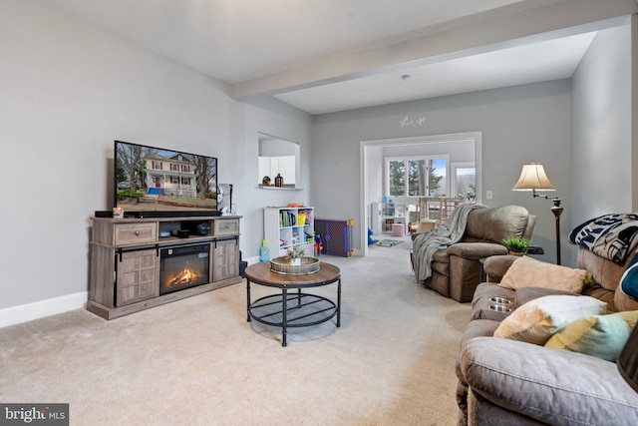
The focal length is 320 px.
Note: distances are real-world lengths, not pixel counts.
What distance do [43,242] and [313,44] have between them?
3.30 m

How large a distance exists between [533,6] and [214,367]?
383 cm

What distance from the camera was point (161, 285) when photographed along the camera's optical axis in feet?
10.8

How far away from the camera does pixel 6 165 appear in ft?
8.67

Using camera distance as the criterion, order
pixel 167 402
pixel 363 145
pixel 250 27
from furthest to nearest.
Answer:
pixel 363 145 → pixel 250 27 → pixel 167 402

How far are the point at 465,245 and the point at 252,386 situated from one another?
8.47 feet

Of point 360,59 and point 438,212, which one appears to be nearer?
point 360,59

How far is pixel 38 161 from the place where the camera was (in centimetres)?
282

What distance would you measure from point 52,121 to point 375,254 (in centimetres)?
523

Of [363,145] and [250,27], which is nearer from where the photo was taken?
[250,27]

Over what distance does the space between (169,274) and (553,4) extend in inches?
173

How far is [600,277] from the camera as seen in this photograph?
5.99ft

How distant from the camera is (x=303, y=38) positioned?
3.34 meters

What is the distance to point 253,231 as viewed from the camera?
5.07m

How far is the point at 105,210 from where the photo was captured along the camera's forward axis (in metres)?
3.32

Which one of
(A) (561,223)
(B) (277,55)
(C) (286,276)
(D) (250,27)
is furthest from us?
(A) (561,223)

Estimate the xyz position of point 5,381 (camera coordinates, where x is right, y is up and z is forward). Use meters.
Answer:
(-1.83, -0.98, 1.84)

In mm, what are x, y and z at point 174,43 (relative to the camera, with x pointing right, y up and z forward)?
(-1596, 1877, 3490)

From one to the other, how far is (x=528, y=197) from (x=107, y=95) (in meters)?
5.61

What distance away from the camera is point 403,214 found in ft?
32.5

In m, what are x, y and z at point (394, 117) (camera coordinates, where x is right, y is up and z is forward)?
(1.37, 1.74, 5.72)

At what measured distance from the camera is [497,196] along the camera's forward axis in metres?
4.90

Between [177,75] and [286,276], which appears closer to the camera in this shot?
[286,276]
